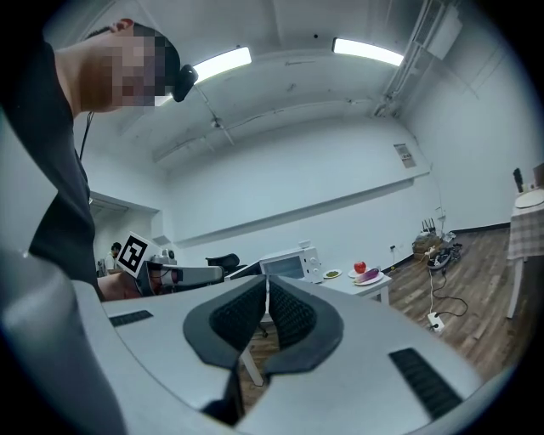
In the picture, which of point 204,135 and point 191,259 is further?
point 191,259

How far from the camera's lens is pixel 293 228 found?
200.5 centimetres

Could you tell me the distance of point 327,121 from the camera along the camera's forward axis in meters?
2.08

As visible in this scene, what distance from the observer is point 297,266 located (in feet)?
2.87

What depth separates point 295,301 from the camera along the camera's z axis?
0.07 meters

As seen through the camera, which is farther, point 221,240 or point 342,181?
point 221,240

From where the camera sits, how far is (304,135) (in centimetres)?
209.9

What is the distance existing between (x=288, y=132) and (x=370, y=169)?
161.2 centimetres

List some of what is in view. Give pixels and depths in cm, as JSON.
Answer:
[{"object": "eggplant", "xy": [370, 274], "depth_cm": 57.6}]

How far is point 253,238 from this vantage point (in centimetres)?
207.6

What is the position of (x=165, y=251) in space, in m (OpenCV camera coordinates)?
(-0.202, 0.073, 0.204)

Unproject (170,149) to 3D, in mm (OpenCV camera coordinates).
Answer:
(-1966, -1279, 2015)

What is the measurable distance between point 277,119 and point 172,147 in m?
2.11

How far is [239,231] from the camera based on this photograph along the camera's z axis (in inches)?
83.90

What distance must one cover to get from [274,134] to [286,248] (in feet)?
6.76

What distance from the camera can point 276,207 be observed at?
1968 mm

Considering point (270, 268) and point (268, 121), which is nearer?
point (270, 268)

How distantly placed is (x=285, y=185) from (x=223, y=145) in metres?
1.51
